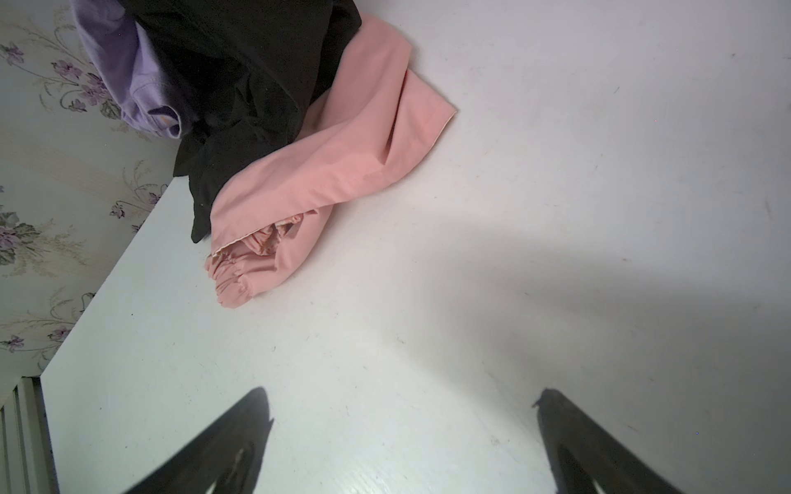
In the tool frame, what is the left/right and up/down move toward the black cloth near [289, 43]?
Move 0.091 m left and 0.124 m up.
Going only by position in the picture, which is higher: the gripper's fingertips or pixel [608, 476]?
In the picture, the gripper's fingertips appear higher than pixel [608, 476].
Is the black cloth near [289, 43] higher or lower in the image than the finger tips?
The black cloth near [289, 43] is higher in the image.
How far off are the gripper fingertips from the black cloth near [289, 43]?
The gap is 0.270 m.
